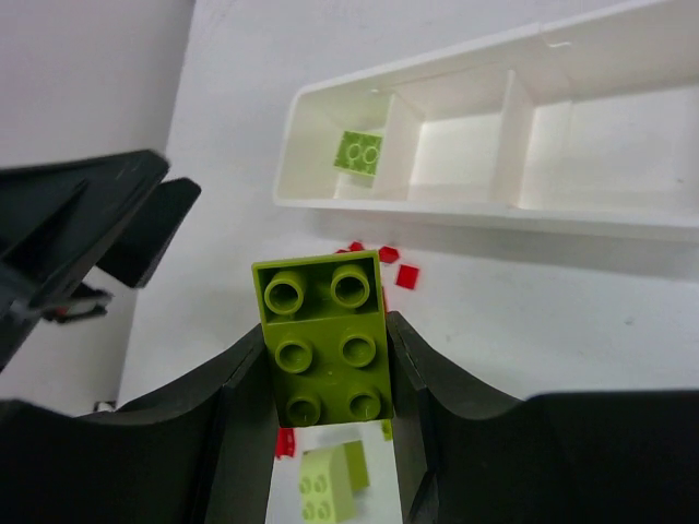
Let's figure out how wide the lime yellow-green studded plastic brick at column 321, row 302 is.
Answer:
3.2 centimeters
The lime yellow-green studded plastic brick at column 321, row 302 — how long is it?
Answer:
Somewhere around 4.6 centimeters.
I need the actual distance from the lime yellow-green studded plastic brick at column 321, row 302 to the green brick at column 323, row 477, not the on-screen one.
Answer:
About 21.5 centimeters, straight-line.
